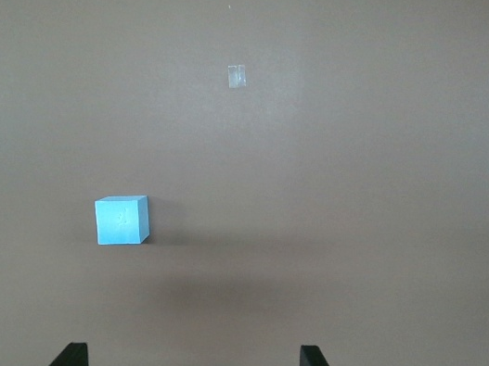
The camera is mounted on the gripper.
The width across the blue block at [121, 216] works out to 2.7 inches.
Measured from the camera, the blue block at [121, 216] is 19.3 inches away.
